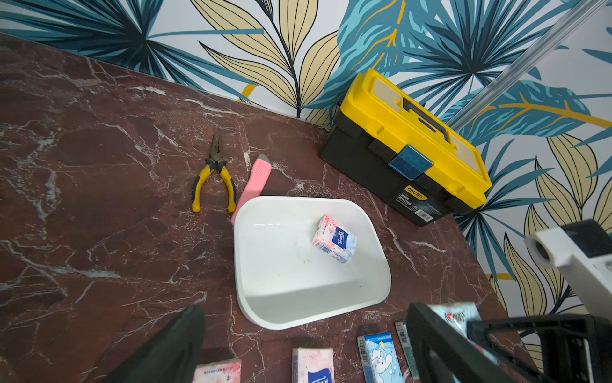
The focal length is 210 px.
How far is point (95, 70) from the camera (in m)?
0.380
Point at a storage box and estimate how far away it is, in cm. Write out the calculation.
Pixel: (392, 146)
Edge pixels: (339, 108), (480, 206)
Apparent size = √((480 - 339)² + (206 - 108)²) = 172 px
True size ≈ 35.1 cm
Depth = focal length × true size / apparent size = 210 × 35.1 / 172 = 42.9 cm
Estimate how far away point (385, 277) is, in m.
0.349
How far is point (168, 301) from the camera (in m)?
0.259
